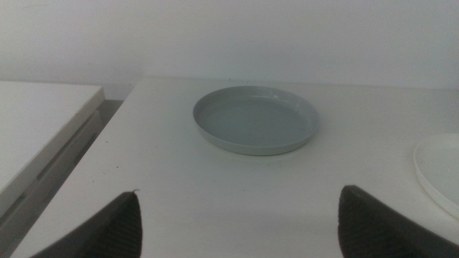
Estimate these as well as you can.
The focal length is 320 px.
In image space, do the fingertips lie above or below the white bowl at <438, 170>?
below
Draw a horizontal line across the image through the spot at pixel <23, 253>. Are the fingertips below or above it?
above
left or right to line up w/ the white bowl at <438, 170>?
right
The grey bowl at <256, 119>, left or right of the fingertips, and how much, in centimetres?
3.7 cm right
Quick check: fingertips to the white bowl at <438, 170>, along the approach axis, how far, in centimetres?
about 24.3 cm
